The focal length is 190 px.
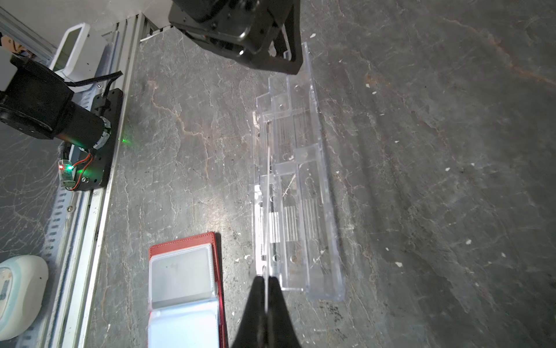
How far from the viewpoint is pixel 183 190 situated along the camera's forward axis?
0.301 m

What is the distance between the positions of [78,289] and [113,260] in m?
0.070

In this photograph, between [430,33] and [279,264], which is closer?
[279,264]

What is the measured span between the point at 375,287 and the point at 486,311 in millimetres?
91

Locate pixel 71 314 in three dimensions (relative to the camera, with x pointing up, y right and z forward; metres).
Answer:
(-0.195, -0.289, 0.288)

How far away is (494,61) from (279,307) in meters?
0.367

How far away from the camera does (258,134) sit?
29.6cm

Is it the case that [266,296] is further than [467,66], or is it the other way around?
[467,66]

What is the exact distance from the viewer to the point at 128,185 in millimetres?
333

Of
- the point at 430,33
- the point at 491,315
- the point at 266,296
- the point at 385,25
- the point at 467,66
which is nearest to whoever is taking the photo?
the point at 266,296

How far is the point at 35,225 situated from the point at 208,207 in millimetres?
351

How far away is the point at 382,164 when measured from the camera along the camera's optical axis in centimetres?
23.8

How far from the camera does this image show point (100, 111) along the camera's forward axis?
38.8 centimetres

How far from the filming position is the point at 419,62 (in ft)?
0.865

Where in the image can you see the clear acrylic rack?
(300,196)

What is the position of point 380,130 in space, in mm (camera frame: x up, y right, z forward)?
(53, 147, 250)

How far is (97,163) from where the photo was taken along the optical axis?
1.159 ft

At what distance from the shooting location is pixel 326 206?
235 millimetres
